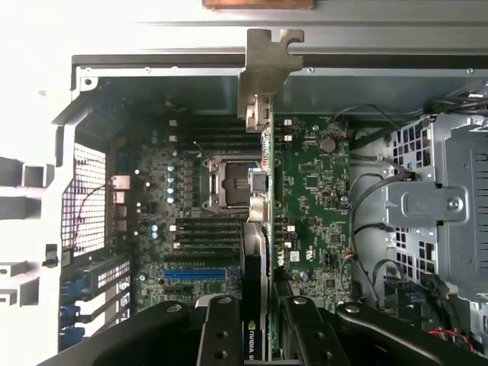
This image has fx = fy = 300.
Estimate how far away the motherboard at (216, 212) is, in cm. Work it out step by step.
True size: about 27.5 cm
Edges: (136, 212), (348, 212)
Size in the image = 348 - 136 = 212 px
Depth = focal length * true size / size in the image = 300 * 27.5 / 212 = 38.9 cm
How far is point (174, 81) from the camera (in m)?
0.27
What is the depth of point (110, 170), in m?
0.37
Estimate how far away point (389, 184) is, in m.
0.32
